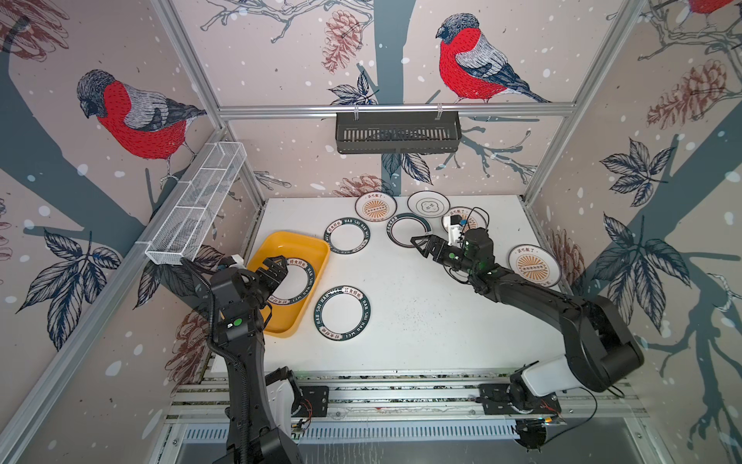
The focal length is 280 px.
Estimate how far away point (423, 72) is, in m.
0.884
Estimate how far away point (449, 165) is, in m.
1.153
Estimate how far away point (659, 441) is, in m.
0.695
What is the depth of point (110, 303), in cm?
54.7
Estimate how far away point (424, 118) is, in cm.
94.8
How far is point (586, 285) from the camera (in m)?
0.922
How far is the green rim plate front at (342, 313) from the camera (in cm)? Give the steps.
Opposite edges: (342, 284), (342, 342)
Real size: about 18.0 cm
Size in pixels = 342 - 284 = 58 px
Depth = focal length * real size / size in pixels = 280 * 18.0 / 58 = 86.9 cm
